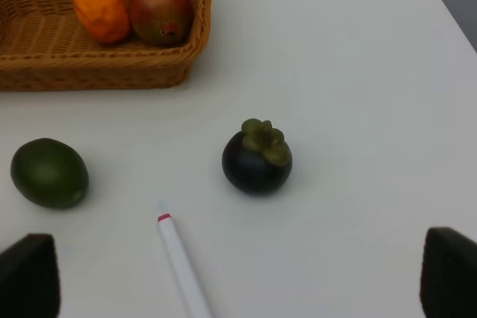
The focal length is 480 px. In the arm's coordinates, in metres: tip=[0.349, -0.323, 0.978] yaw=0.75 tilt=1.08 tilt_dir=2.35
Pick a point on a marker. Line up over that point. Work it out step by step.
Marker: pixel (182, 257)
Where the gripper would land: below the picture
Gap right in the picture ≈ -0.052 m
Gap up in the picture ≈ 0.116 m
Picture right, in the arm's axes = (cos(yaw), sin(yaw)) = (cos(0.75), sin(0.75)) = (0.732, 0.682)
Picture up, in the arm's axes = (-sin(yaw), cos(yaw)) = (-0.682, 0.732)
Move = gap right × picture right + gap up × picture up = -0.052 × (0.732, 0.682) + 0.116 × (-0.682, 0.732) = (-0.117, 0.049) m
Target = tip + move = (0.349, -0.323) + (-0.117, 0.049) = (0.232, -0.274) m
Length of the move = √((-0.117)² + 0.049²) = 0.127 m
Already lined up (within 0.02 m)? 0.127 ≥ 0.02, so no
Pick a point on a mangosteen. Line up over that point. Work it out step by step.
Mangosteen: pixel (258, 158)
Where the gripper would land: below the picture
Gap right in the picture ≈ 0.012 m
Gap up in the picture ≈ 0.187 m
Picture right, in the arm's axes = (cos(yaw), sin(yaw)) = (cos(0.75), sin(0.75)) = (0.732, 0.682)
Picture up, in the arm's axes = (-sin(yaw), cos(yaw)) = (-0.682, 0.732)
Move = gap right × picture right + gap up × picture up = 0.012 × (0.732, 0.682) + 0.187 × (-0.682, 0.732) = (-0.119, 0.145) m
Target = tip + move = (0.349, -0.323) + (-0.119, 0.145) = (0.230, -0.178) m
Length of the move = √((-0.119)² + 0.145²) = 0.188 m
Already lined up (within 0.02 m)? 0.188 ≥ 0.02, so no
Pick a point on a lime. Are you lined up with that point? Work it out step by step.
Lime: pixel (50, 171)
Where the gripper would land: below the picture
Gap right in the picture ≈ -0.161 m
Gap up in the picture ≈ 0.180 m
Picture right, in the arm's axes = (cos(yaw), sin(yaw)) = (cos(0.75), sin(0.75)) = (0.732, 0.682)
Picture up, in the arm's axes = (-sin(yaw), cos(yaw)) = (-0.682, 0.732)
Move = gap right × picture right + gap up × picture up = -0.161 × (0.732, 0.682) + 0.180 × (-0.682, 0.732) = (-0.241, 0.022) m
Target = tip + move = (0.349, -0.323) + (-0.241, 0.022) = (0.108, -0.301) m
Length of the move = √((-0.241)² + 0.022²) = 0.242 m
Lined up (within 0.02 m)? 0.242 ≥ 0.02, so no
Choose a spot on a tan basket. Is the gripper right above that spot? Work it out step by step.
Tan basket: pixel (90, 70)
Where the gripper would land: below the picture
Gap right in the picture ≈ -0.156 m
Gap up in the picture ≈ 0.317 m
Picture right, in the arm's axes = (cos(yaw), sin(yaw)) = (cos(0.75), sin(0.75)) = (0.732, 0.682)
Picture up, in the arm's axes = (-sin(yaw), cos(yaw)) = (-0.682, 0.732)
Move = gap right × picture right + gap up × picture up = -0.156 × (0.732, 0.682) + 0.317 × (-0.682, 0.732) = (-0.330, 0.126) m
Target = tip + move = (0.349, -0.323) + (-0.330, 0.126) = (0.019, -0.197) m
Length of the move = √((-0.330)² + 0.126²) = 0.353 m
Lined up (within 0.02 m)? 0.353 ≥ 0.02, so no
